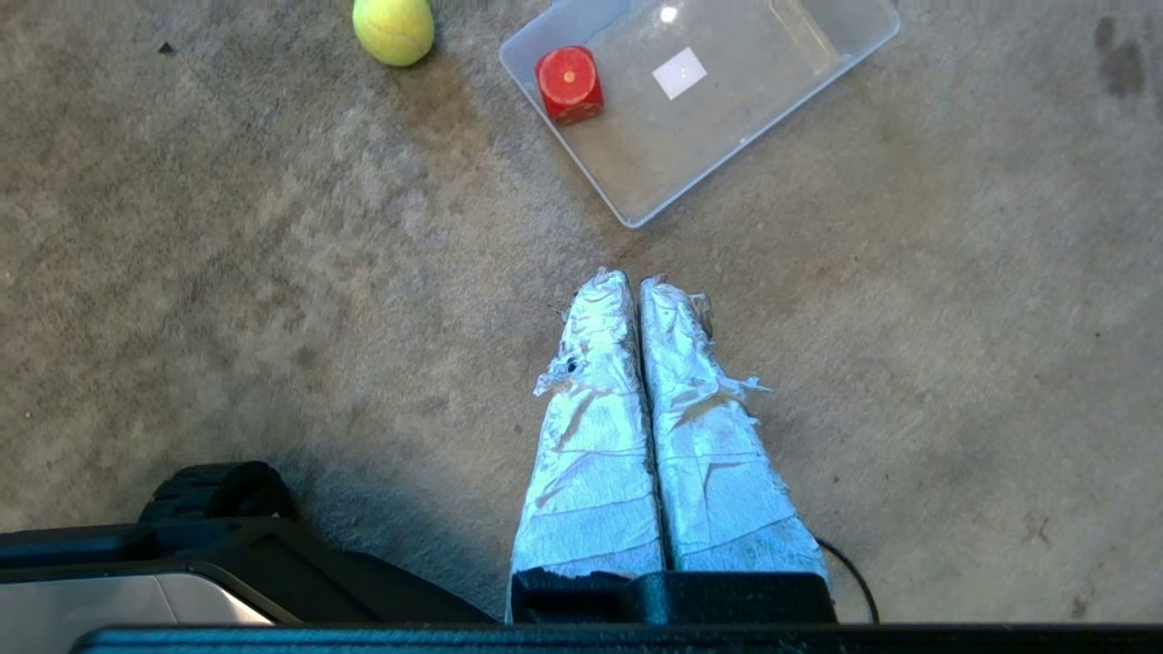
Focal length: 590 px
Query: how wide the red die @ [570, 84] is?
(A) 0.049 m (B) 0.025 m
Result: A
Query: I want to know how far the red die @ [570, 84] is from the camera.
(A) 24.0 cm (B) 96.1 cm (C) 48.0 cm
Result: C
